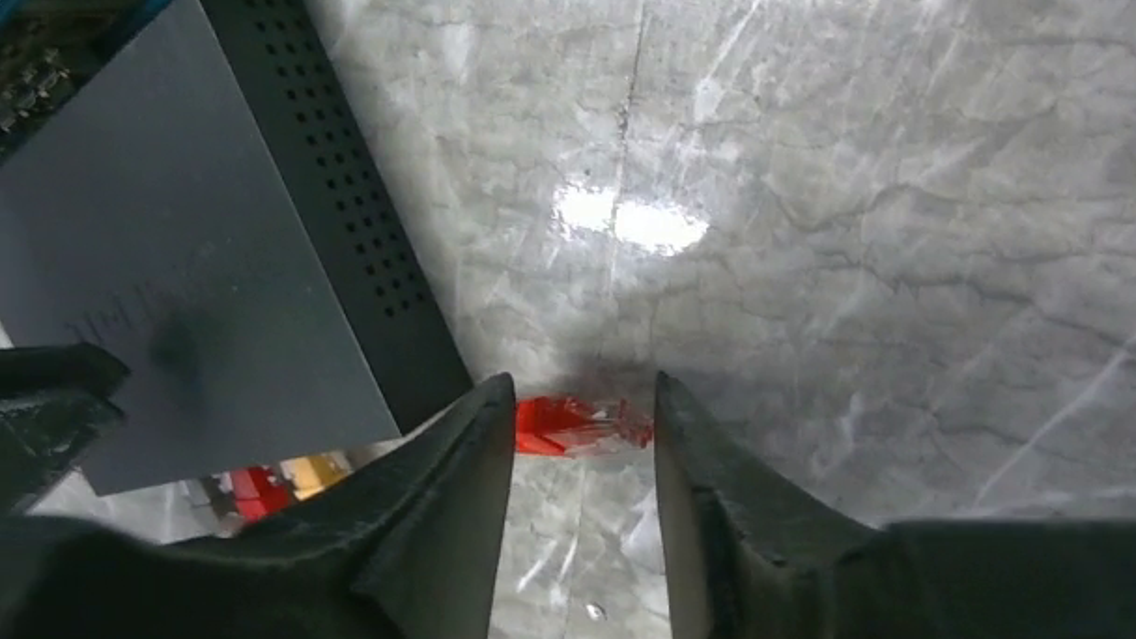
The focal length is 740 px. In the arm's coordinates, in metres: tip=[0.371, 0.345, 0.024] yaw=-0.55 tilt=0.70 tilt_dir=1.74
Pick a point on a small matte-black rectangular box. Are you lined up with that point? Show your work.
Small matte-black rectangular box: pixel (197, 223)
Spot straight below the gripper: (605, 376)
Gap right in the picture: about -0.090 m
Gap up in the picture: about 0.028 m
Picture right, in the arm's axes = (cos(yaw), sin(yaw)) = (cos(-0.55), sin(-0.55)) = (0.853, -0.523)
Picture up, in the arm's axes = (-sin(yaw), cos(yaw)) = (0.523, 0.853)
Move = gap right * picture right + gap up * picture up = -0.090 * (0.853, -0.523) + 0.028 * (0.523, 0.853) = (-0.062, 0.071) m
Goal = tip + move = (0.371, 0.345) + (-0.062, 0.071) = (0.309, 0.416) m
Distance to move = sqrt((-0.062)^2 + 0.071^2) = 0.094 m
Lined up (within 0.02 m)? 0.094 >= 0.02, so no
